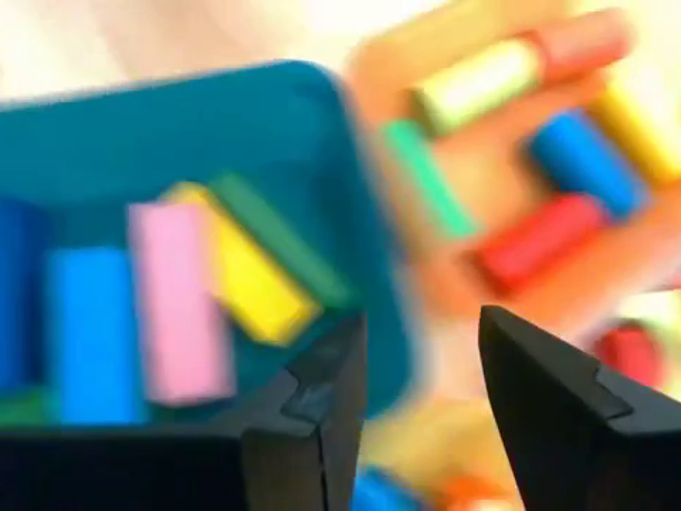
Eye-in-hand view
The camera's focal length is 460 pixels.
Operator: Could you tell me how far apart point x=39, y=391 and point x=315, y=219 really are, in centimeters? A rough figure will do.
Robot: 13
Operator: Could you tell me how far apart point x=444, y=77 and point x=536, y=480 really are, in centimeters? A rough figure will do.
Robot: 18
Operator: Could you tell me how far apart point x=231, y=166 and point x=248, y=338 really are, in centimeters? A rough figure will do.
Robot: 7
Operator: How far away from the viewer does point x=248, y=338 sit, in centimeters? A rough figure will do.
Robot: 20
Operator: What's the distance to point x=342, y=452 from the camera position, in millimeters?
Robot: 71
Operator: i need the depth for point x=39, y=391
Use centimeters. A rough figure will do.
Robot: 19
